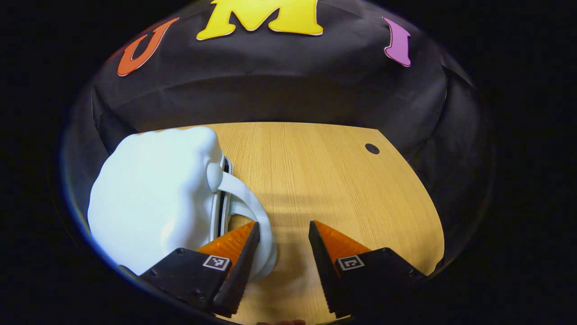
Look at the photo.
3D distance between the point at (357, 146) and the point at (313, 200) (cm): 26.0
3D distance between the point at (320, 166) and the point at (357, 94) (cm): 32.4
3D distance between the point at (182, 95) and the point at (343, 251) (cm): 54.7
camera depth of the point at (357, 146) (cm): 40.6
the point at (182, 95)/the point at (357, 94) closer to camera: point at (182, 95)
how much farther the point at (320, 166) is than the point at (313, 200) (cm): 6.7
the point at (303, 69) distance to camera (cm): 32.0
